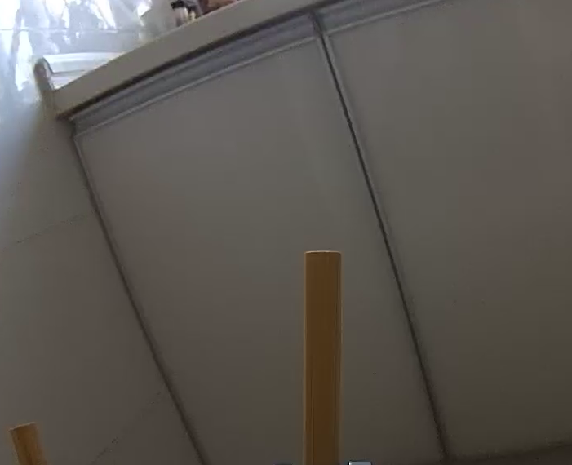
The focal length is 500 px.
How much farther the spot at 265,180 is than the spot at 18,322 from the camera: 11.8 cm.
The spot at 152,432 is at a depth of 78.1 cm.
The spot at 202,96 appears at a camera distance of 72.8 cm.
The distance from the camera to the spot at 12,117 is 68.5 cm.
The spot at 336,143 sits 70.4 cm from the camera.
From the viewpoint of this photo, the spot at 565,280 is 67.2 cm away.
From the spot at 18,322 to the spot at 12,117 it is 26.6 cm.
